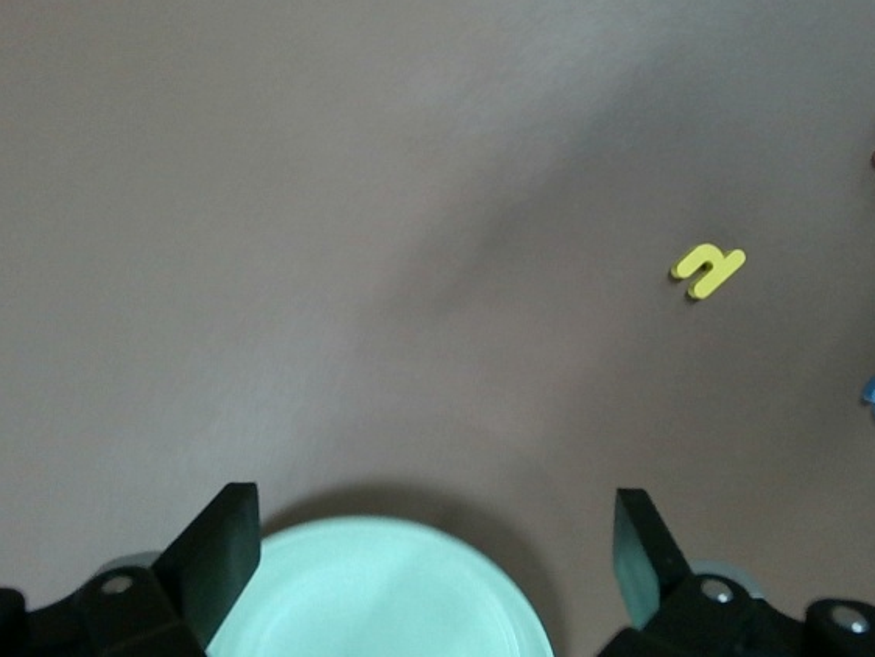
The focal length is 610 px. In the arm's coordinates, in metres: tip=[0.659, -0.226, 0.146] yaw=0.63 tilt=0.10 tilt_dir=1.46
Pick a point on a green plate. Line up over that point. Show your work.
Green plate: at (344, 586)
Going straight down, the gripper lands at: (439, 405)
Error right in the picture ≈ -0.051 m
Error up in the picture ≈ -0.092 m
Picture right, in the arm's axes = (cos(yaw), sin(yaw)) = (cos(0.63), sin(0.63)) = (0.808, 0.589)
Picture up, in the arm's axes = (-sin(yaw), cos(yaw)) = (-0.589, 0.808)
Move = error right · picture right + error up · picture up = -0.051 · (0.808, 0.589) + (-0.092) · (-0.589, 0.808) = (0.013, -0.104) m
Target = tip + move = (0.659, -0.226) + (0.013, -0.104) = (0.672, -0.330) m
Length of the move = √(0.013² + (-0.104)²) = 0.105 m
Lined up before the move (within 0.02 m)? 0.105 ≥ 0.02, so no
